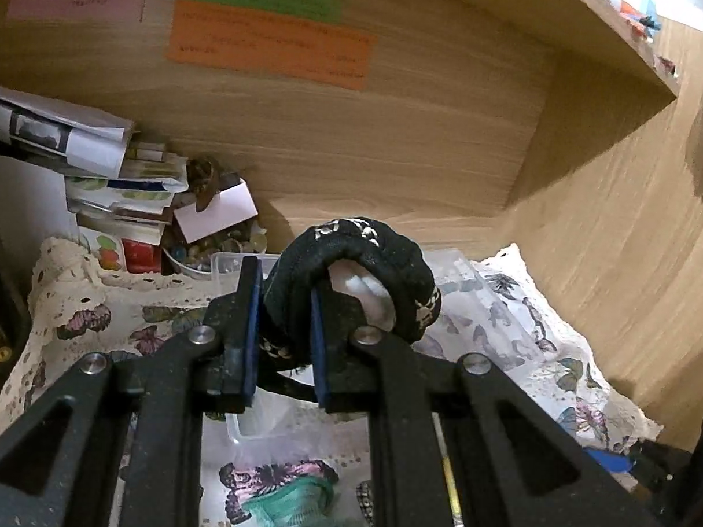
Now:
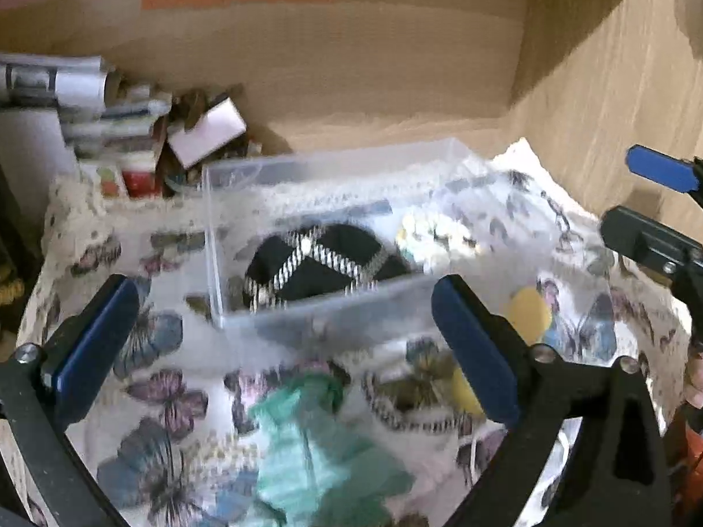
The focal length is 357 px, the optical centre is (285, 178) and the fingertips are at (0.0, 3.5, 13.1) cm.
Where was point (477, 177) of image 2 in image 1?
[466, 281]
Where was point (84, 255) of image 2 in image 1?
[72, 318]
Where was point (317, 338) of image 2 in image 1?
[310, 442]
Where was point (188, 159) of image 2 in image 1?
[192, 235]
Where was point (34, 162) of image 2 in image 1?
[30, 216]
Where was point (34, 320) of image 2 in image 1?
[19, 385]
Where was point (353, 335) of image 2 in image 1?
[343, 440]
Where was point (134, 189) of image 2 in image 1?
[133, 259]
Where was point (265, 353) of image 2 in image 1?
[260, 452]
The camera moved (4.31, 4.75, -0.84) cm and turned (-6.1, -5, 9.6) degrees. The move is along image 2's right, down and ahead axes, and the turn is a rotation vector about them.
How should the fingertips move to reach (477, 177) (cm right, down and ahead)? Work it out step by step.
In image 1: (466, 281)
Lens distortion: too large to triangulate
Depth by eye ≈ 31.1 cm
Right of the camera ≈ 18.6 cm
Down from the camera ≈ -0.1 cm
Offset = (right, down, depth) - fingertips = (18.6, -0.1, 31.1) - (0.0, 3.5, 13.1) = (18.6, -3.6, 18.0) cm
Between the fingers? no
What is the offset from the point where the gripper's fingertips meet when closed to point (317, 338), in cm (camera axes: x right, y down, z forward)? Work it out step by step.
In image 1: (310, 442)
Lens distortion: too large to triangulate
Depth by eye ≈ 19.7 cm
Right of the camera ≈ 1.9 cm
Down from the camera ≈ 9.5 cm
Offset = (right, down, depth) - fingertips = (1.9, 9.5, 19.7) - (0.0, 3.5, 13.1) = (1.9, 6.0, 6.6) cm
Between the fingers? no
